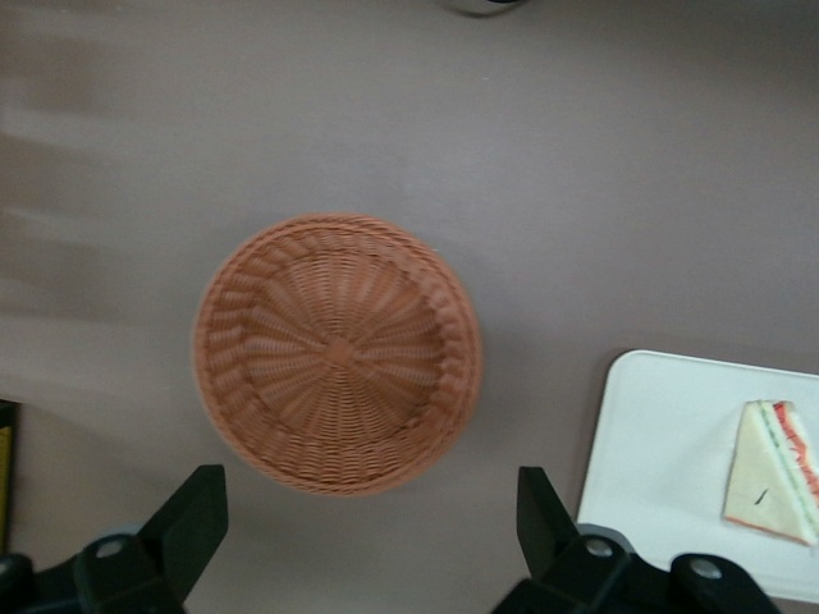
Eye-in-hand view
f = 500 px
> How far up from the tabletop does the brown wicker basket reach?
In this pose, the height of the brown wicker basket is 6.1 cm.
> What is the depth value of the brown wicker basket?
The camera sees the brown wicker basket at a depth of 54.3 cm.
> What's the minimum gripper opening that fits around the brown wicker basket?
The brown wicker basket has a width of 29.0 cm.
